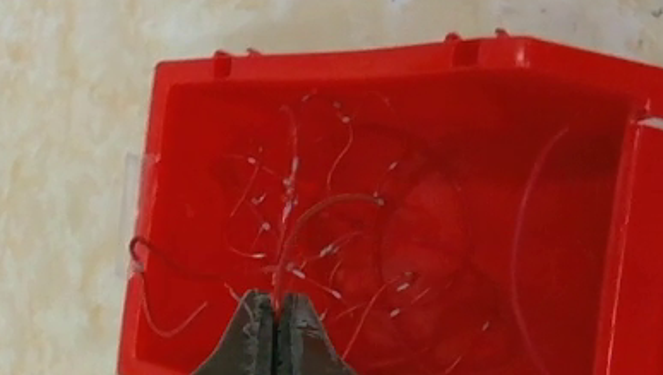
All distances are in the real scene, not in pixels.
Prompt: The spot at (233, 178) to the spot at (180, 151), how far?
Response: 2.8 centimeters.

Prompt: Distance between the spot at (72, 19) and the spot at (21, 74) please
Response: 5.6 centimeters.

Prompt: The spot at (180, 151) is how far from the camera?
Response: 27.5 centimeters.

